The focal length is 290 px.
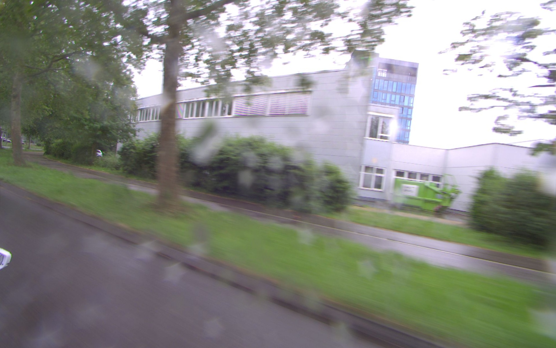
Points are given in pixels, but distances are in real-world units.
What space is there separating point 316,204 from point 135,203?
7014 mm

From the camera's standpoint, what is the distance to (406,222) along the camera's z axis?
41.1ft

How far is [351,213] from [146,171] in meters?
15.9

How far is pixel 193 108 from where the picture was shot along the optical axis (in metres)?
34.2

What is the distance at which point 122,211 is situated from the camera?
748 cm

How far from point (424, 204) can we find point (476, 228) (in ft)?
38.1

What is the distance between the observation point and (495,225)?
9735 millimetres

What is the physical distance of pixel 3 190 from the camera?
10.2 meters

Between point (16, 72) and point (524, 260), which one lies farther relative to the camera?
point (16, 72)

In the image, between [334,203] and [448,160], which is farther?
[448,160]

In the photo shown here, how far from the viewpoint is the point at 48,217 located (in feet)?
23.2

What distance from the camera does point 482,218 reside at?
1058 cm

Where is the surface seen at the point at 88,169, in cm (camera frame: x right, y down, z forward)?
(-1786, -113, 2669)

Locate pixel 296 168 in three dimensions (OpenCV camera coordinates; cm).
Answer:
(86, -62, 1392)

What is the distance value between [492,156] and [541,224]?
1620 centimetres

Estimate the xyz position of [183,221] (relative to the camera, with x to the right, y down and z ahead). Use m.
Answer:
(-2.53, 1.02, 7.57)

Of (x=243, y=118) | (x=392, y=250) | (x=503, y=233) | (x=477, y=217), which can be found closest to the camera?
(x=392, y=250)

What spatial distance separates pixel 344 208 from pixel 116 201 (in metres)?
9.47

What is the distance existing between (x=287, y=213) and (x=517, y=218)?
8.52m

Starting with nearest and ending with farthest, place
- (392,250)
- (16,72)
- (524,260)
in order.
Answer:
(392,250)
(524,260)
(16,72)

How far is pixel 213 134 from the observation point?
2972 cm

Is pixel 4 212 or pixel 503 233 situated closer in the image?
pixel 4 212

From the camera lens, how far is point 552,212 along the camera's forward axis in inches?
354
